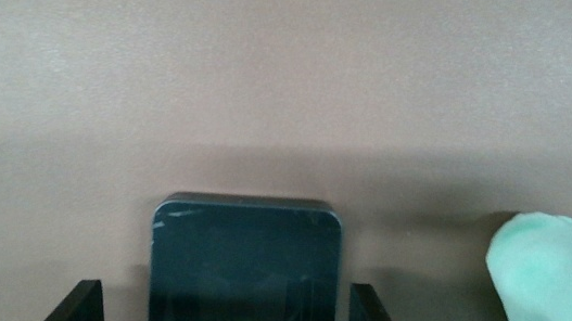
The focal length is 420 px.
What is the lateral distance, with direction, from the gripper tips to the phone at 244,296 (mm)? Approximately 6 mm to the right.
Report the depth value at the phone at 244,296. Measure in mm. Its depth is about 160 mm.
